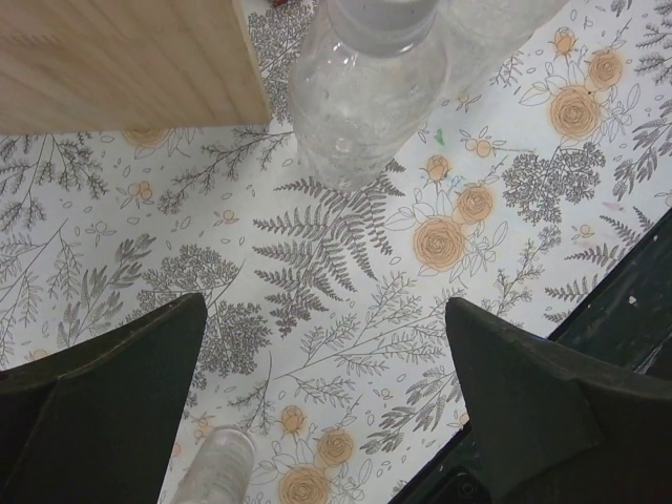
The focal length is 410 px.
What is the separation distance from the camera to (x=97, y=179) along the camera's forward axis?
0.302 meters

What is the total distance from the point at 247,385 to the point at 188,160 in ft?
0.572

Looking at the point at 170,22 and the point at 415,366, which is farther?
the point at 415,366

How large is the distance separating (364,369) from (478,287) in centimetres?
10.7

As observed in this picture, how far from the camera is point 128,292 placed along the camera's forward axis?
0.305 meters

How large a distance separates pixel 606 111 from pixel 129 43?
33.5cm

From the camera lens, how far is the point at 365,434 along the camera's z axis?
1.031 ft

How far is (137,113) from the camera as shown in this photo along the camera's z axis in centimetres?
27.4

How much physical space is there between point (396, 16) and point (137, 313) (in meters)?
0.278

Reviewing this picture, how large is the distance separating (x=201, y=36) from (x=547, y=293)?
0.963 feet

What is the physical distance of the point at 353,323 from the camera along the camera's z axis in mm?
312

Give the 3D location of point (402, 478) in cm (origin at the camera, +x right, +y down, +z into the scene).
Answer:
(5.8, 17.2, 31.6)

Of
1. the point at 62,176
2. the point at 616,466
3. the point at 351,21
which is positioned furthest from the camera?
the point at 62,176

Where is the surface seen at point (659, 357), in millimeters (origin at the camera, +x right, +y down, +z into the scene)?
(263, 80, 322)

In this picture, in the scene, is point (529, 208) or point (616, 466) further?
point (529, 208)

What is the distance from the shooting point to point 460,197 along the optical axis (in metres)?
0.313

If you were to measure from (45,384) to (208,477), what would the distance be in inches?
8.03

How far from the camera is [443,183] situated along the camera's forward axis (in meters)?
0.313

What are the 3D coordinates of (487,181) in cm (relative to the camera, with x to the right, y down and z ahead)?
(12.2, -5.7, 31.4)

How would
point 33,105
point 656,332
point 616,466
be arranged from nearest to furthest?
point 616,466
point 33,105
point 656,332

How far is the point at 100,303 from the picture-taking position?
304mm

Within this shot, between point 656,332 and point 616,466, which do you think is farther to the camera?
point 656,332

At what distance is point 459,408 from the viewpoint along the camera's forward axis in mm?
317
